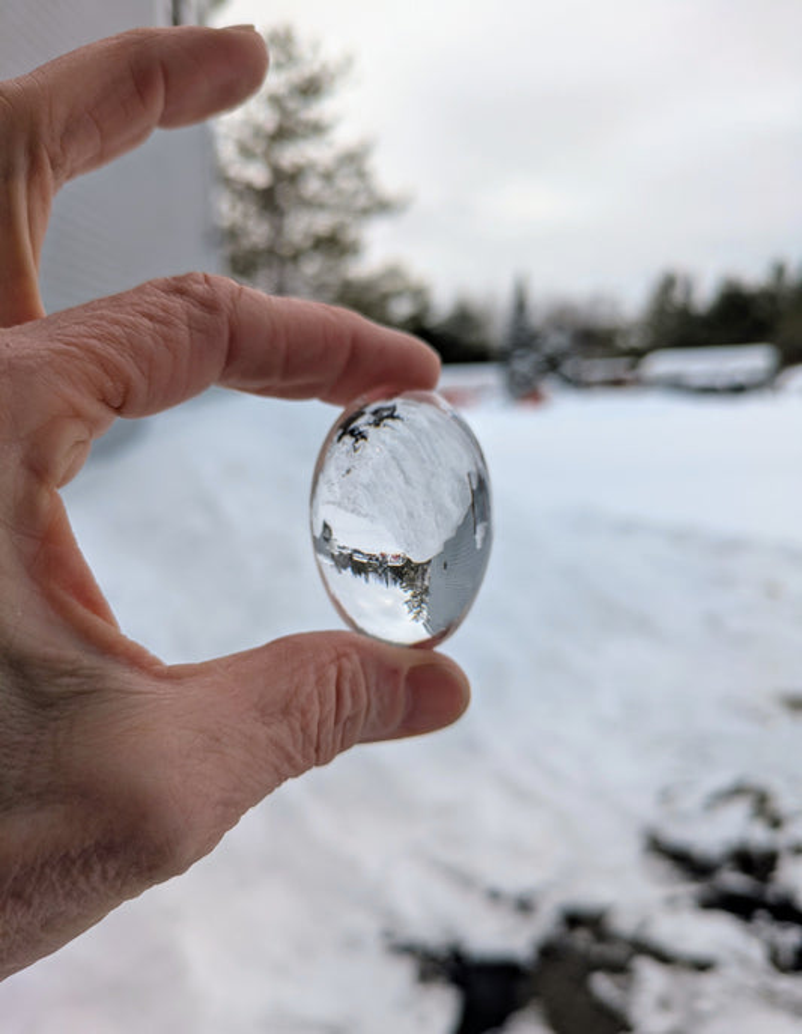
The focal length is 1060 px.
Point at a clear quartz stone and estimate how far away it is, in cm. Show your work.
Pixel: (401, 518)
Edges: (401, 395), (410, 644)
Span in pixels = √((410 - 401)² + (644 - 395)²) = 249 px
True span ≈ 4.5 cm
Distance from the camera = focal length · true span / span in pixels = 1060 · 4.5 / 249 = 19.2 cm
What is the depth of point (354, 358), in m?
0.22
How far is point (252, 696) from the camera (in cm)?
17.0
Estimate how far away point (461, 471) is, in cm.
19.4
